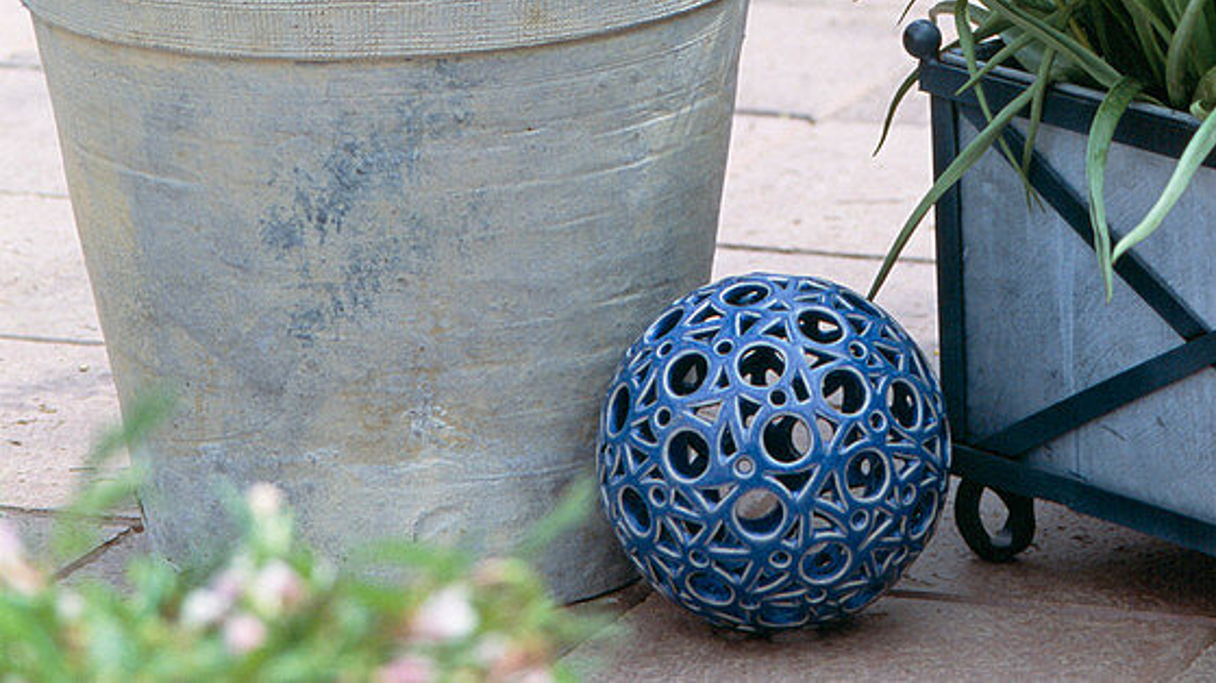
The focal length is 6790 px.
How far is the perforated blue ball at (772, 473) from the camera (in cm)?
329.7
